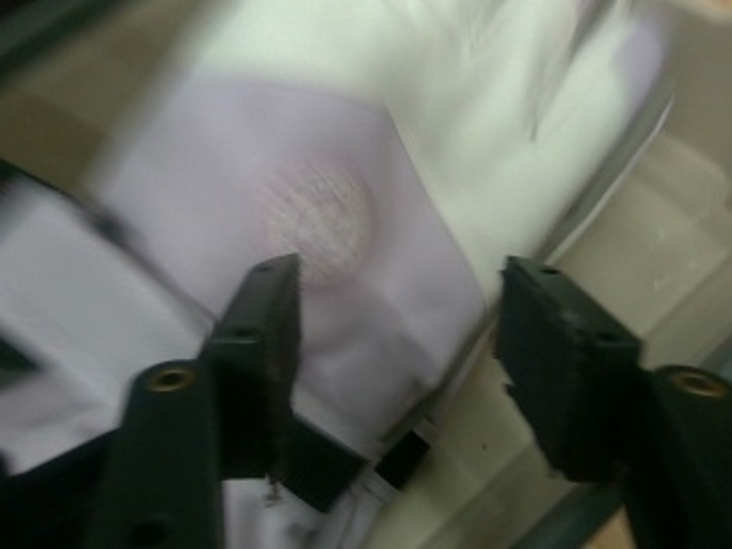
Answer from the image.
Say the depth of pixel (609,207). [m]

0.192 m

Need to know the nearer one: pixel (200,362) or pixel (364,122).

pixel (200,362)

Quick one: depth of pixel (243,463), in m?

0.076 m

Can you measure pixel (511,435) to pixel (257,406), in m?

0.116 m

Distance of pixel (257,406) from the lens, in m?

0.073 m

